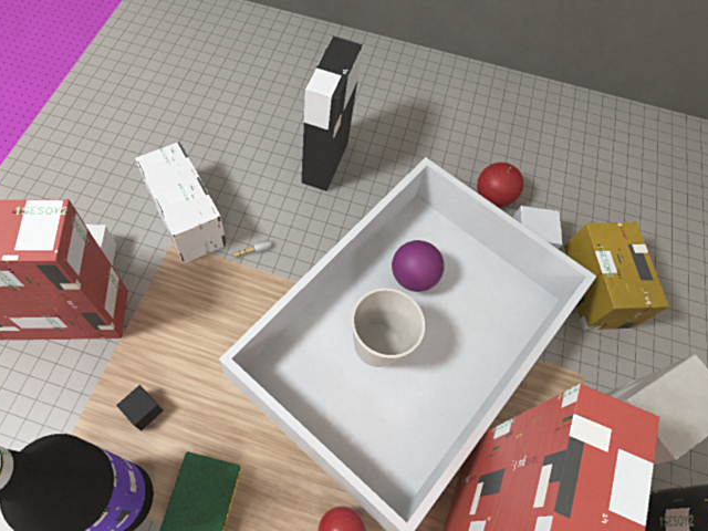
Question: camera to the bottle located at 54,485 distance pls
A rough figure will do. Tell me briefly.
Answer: Somewhere near 36 centimeters.

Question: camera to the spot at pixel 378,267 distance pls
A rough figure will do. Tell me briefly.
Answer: Somewhere near 72 centimeters.

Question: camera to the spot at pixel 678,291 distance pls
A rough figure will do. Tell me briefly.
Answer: Somewhere near 76 centimeters.

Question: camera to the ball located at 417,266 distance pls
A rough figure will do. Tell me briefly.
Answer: Somewhere near 66 centimeters.

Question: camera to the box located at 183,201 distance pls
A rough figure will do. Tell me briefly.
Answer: Somewhere near 65 centimeters.

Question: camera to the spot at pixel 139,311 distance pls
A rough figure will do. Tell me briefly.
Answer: Somewhere near 66 centimeters.

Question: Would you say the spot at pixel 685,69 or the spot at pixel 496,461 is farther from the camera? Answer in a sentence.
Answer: My answer is the spot at pixel 685,69.

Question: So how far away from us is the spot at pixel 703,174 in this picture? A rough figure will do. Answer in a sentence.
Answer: I'd say 87 centimeters.

